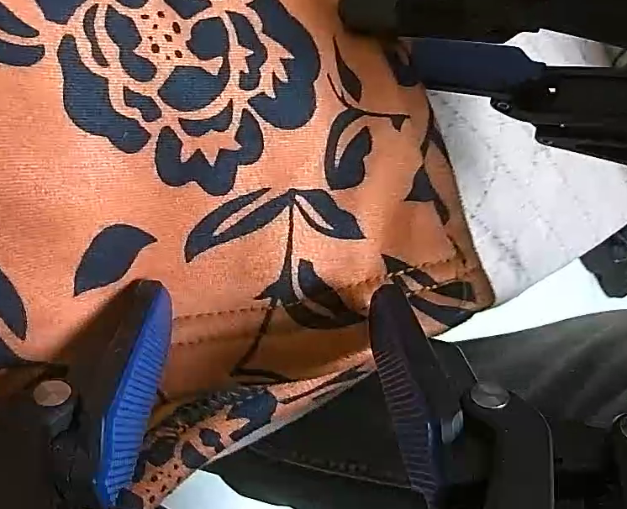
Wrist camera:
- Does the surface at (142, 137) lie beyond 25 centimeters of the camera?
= Nope.
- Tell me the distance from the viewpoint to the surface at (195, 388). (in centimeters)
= 12.0
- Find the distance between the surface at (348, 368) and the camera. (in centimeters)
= 13.9
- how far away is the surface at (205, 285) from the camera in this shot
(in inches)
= 4.7
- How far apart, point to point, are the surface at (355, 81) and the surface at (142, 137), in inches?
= 2.9
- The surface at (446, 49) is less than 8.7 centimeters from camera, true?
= Nope.
